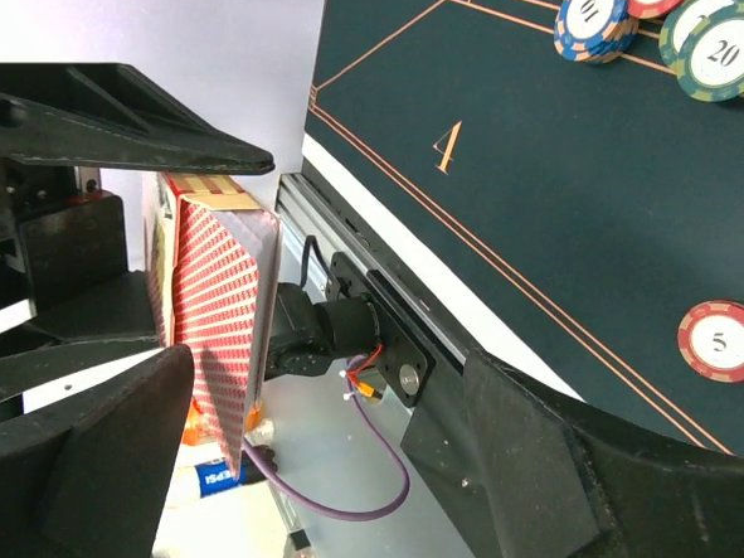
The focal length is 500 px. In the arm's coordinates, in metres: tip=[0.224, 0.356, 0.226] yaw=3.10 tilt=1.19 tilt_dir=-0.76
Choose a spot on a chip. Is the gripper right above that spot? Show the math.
Chip: pixel (711, 328)
Spot straight below the gripper: (328, 356)
Gap right in the image ~ 0.006 m
Gap up in the image ~ -0.018 m, ignoring height (the point only appears above the landing spot because of the viewpoint)
Image right, in the arm's axes = (cos(yaw), sin(yaw)) = (cos(3.10), sin(3.10)) = (-0.999, 0.042)
Image up, in the arm's axes = (-sin(yaw), cos(yaw)) = (-0.042, -0.999)
Move = gap right * image right + gap up * image up = 0.006 * (-0.999, 0.042) + (-0.018) * (-0.042, -0.999) = (-0.005, 0.018) m
New position = tip + move = (0.224, 0.356) + (-0.005, 0.018) = (0.219, 0.374) m
Length of the move = sqrt((-0.005)**2 + 0.018**2) = 0.019 m
Lined up (within 0.02 m)? 0.019 < 0.02, so yes
